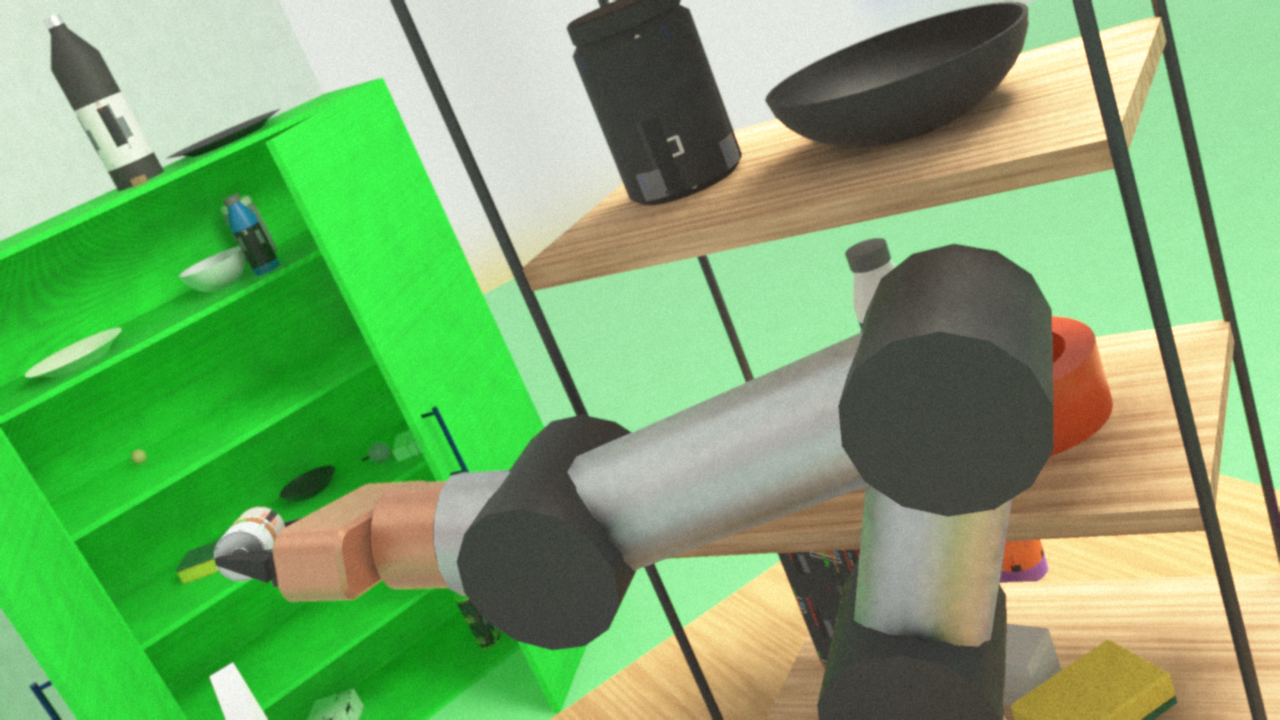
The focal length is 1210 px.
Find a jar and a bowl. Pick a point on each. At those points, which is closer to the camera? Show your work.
Jar: pixel (655, 98), depth: about 76.5 cm
Bowl: pixel (910, 95), depth: about 66.4 cm
Comparison: 66.4 < 76.5
Closer: bowl
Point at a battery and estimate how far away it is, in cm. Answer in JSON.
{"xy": [249, 536], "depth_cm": 76.6}
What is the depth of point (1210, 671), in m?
0.844
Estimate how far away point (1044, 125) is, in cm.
64.2
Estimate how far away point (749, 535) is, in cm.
81.1
